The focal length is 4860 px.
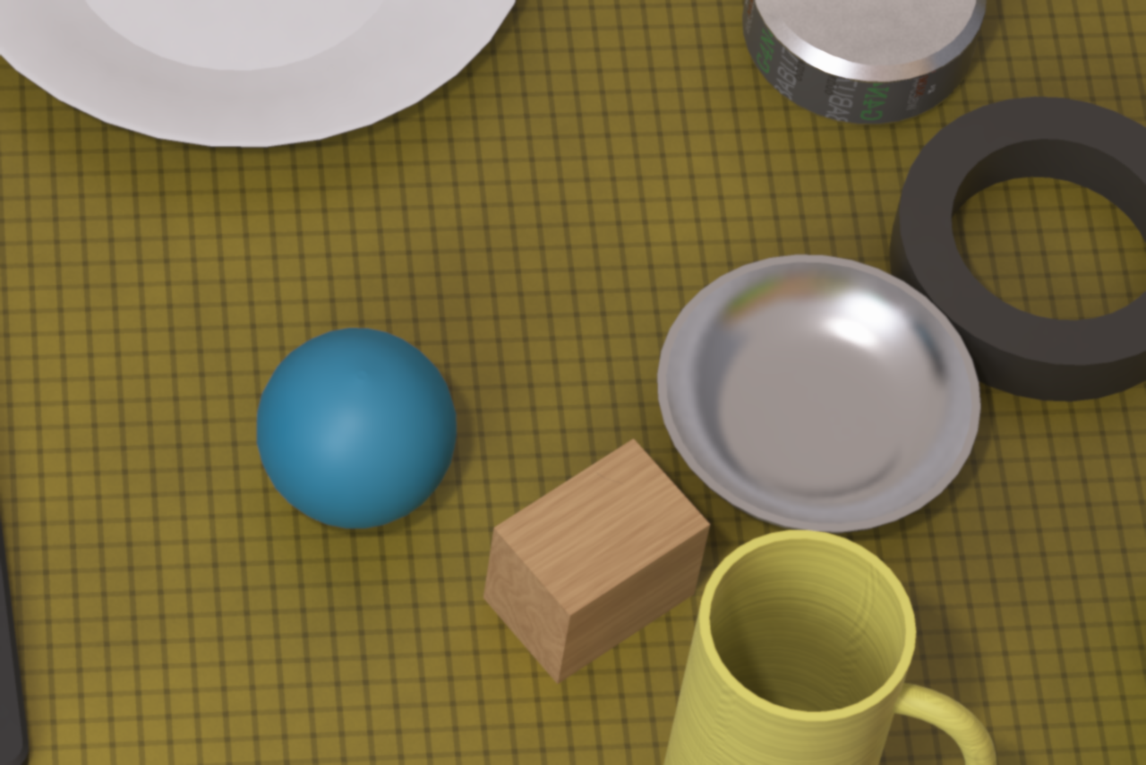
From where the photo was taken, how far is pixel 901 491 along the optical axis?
1652 millimetres

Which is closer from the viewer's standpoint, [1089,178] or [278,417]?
[278,417]

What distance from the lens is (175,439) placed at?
164.9 cm

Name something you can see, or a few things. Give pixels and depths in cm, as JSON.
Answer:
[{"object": "block", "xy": [595, 561], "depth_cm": 158.5}, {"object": "ball", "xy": [356, 428], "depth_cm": 158.5}]

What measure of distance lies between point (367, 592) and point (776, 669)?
142mm

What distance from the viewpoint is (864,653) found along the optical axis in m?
1.553

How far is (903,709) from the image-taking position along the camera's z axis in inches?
59.46

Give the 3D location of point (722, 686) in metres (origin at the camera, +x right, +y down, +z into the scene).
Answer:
(0.046, 0.093, 1.491)

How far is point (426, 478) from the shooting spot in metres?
1.602

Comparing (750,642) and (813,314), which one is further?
(813,314)

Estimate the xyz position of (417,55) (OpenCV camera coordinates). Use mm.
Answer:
(-55, -116, 1723)

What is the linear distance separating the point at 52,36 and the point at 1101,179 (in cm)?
37.5

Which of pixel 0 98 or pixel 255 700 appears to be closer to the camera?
pixel 255 700

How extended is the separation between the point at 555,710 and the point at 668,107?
0.249 metres

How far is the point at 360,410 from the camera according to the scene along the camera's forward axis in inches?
62.44

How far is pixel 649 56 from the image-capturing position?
68.95 inches

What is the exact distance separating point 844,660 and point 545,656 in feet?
0.345

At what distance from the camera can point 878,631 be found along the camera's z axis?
5.037 ft
